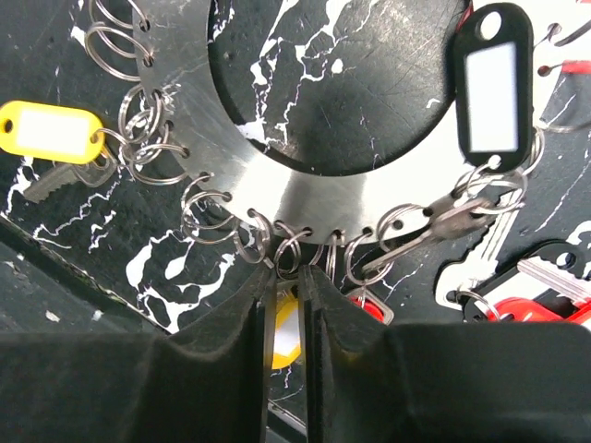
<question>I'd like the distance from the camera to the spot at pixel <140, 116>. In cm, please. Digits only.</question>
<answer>14.3</answer>
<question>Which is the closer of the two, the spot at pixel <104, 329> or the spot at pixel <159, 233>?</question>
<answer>spot at pixel <159, 233></answer>
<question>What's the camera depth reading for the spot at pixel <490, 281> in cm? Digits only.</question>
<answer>14.3</answer>
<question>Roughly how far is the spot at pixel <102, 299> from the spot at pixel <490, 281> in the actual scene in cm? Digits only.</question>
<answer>18.6</answer>
